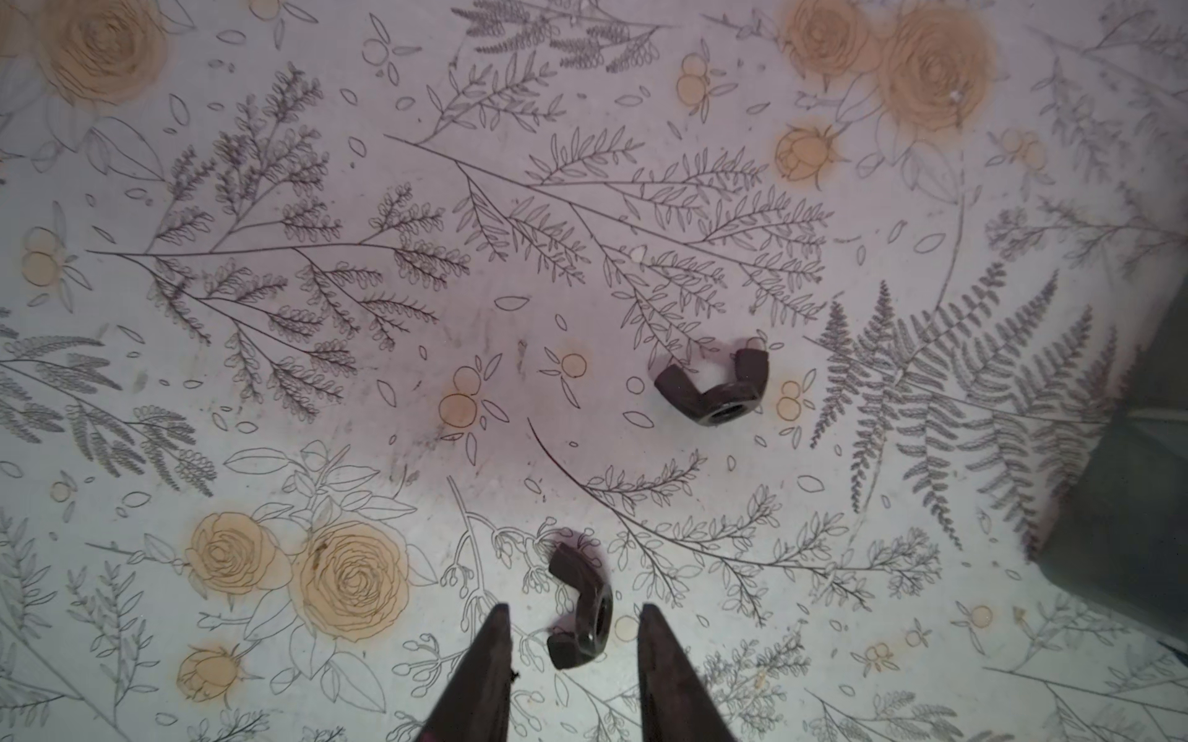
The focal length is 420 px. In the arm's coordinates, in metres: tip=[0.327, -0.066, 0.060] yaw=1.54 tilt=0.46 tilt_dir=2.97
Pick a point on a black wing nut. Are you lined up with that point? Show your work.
Black wing nut: at (582, 611)
Spot straight below the gripper: (564, 548)
Gap right in the image ≈ 0.006 m
Gap up in the image ≈ -0.018 m
Image right, in the arm's axes = (cos(yaw), sin(yaw)) = (cos(1.54), sin(1.54)) = (0.031, 1.000)
Image up, in the arm's axes = (-sin(yaw), cos(yaw)) = (-1.000, 0.031)
Move = gap right × image right + gap up × image up = 0.006 × (0.031, 1.000) + (-0.018) × (-1.000, 0.031) = (0.018, 0.005) m
Target = tip + move = (0.327, -0.066) + (0.018, 0.005) = (0.345, -0.061) m
Length of the move = √(0.018² + 0.005²) = 0.019 m
Lined up (within 0.02 m)? 0.019 < 0.02, so yes
